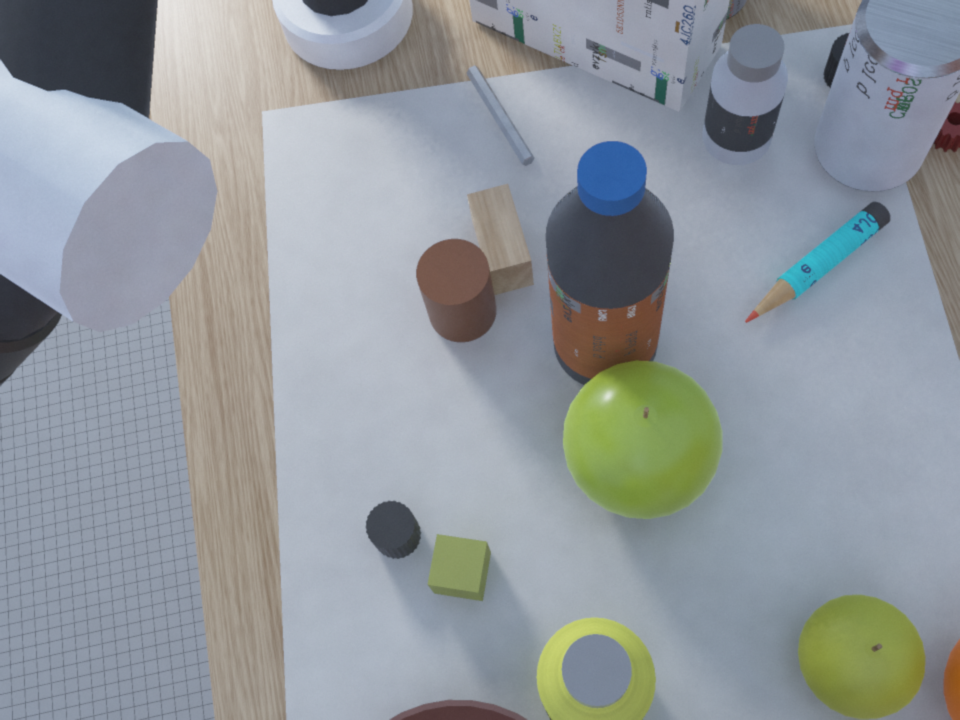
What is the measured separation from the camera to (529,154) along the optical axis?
69.1 cm

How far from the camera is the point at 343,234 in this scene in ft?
2.27

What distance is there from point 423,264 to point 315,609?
201 millimetres

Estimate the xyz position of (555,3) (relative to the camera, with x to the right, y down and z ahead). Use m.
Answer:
(0.047, -0.220, 0.674)

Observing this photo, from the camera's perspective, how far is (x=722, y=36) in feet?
2.32

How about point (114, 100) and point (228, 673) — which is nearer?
point (114, 100)

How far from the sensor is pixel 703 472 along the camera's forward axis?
1.820ft

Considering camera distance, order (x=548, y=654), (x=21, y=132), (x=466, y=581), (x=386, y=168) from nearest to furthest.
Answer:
(x=21, y=132) < (x=548, y=654) < (x=466, y=581) < (x=386, y=168)

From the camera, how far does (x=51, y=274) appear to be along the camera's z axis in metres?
0.33

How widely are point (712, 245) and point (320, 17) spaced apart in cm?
29.5

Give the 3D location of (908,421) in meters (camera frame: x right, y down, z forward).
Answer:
(0.240, 0.034, 0.613)

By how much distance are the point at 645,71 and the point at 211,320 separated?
31.2cm

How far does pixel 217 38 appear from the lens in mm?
761

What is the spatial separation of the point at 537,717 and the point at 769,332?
0.839 ft

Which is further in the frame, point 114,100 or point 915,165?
point 915,165

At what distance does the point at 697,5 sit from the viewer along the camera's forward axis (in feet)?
2.01

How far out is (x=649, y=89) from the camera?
697 mm
